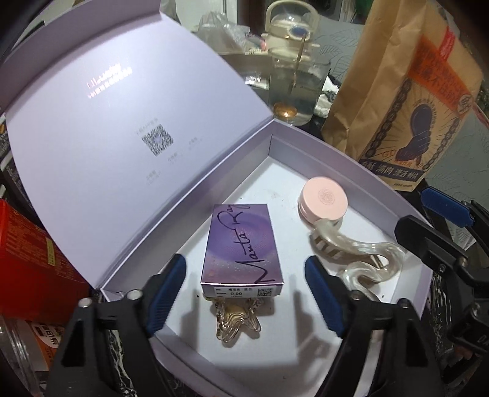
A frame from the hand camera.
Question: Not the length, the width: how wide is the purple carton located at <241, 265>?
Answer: ~2 in.

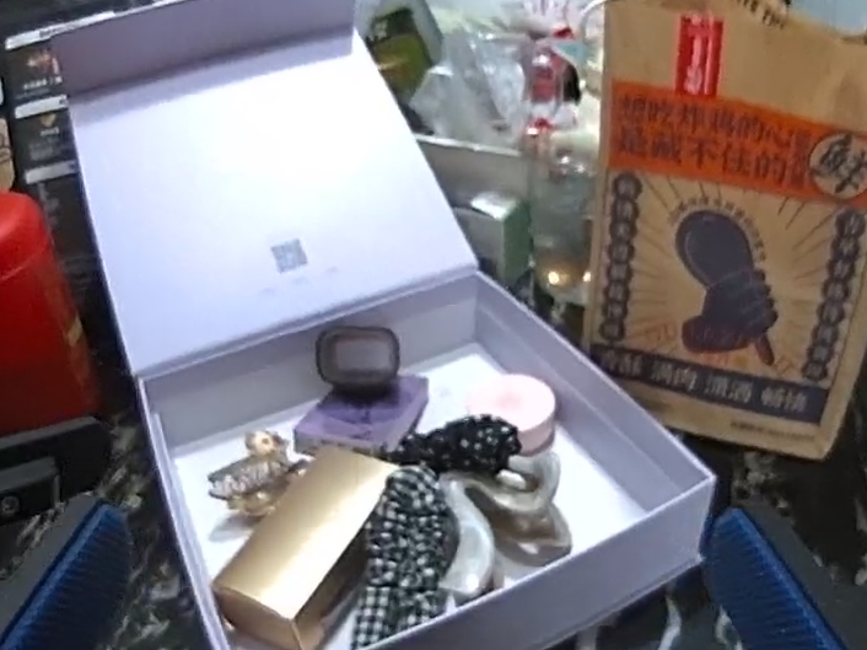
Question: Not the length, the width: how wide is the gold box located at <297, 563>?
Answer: ~2 in.

